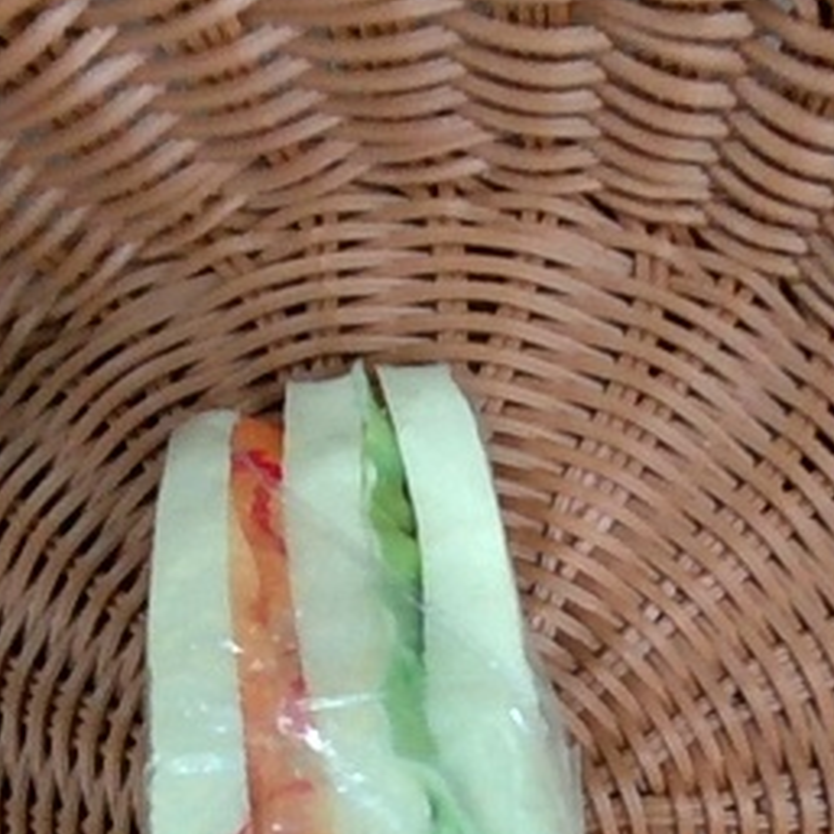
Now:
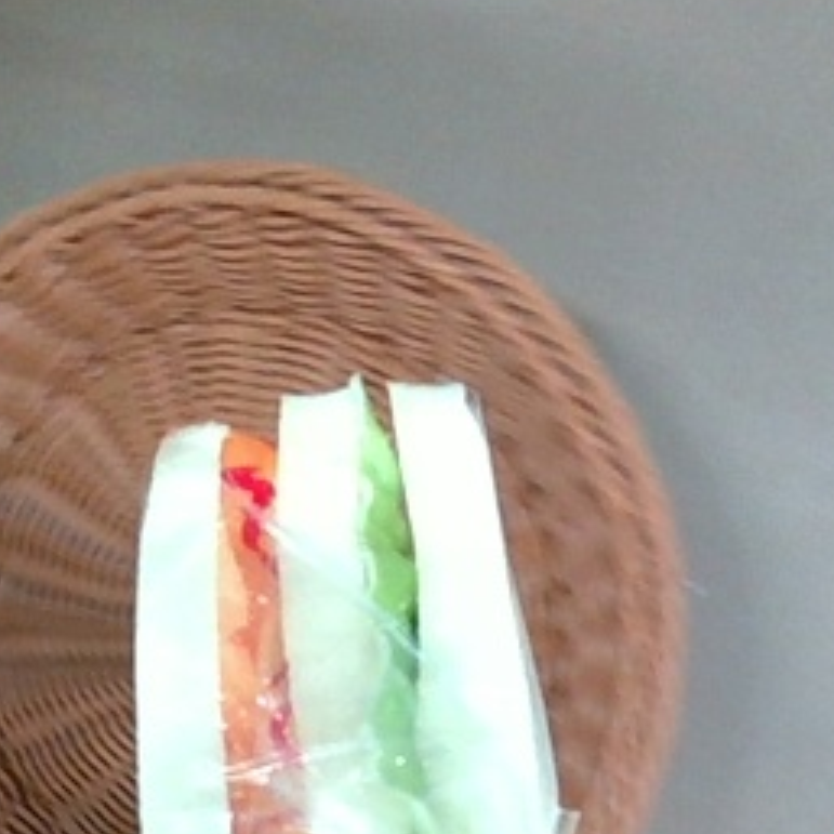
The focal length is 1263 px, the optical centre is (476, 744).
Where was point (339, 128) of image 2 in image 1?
out of view
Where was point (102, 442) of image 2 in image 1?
[228, 391]
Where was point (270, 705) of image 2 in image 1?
moved
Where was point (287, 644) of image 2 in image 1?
moved
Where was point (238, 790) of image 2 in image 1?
moved
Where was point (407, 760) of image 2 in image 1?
moved
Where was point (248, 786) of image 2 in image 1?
moved
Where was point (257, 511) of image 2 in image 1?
moved
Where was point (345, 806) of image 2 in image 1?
moved
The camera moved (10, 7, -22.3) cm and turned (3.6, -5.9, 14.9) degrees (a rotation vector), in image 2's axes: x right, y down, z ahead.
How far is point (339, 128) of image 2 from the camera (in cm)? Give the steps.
Match in image 1: out of view, so can't triangulate
Depth by eye ≈ 42.5 cm
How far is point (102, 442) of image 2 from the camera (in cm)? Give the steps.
Match in image 1: (228, 391)
Lens distortion: small
Without the rotation = (228, 391) rotated by (-3.6, 5.9, -14.9) degrees = (293, 536)
Parallax in x = 293 - 102 = 191 px
Pixels from centre = 293 - 476 = -183 px
Depth = (focal length * move right - pixels from centre * move ahead) / parallax = (1263 * 10 - (-183) * (-22.3)) / 191 = (12630 - 4080.9) / 191 = 8549.1 / 191 = 44.8 cm
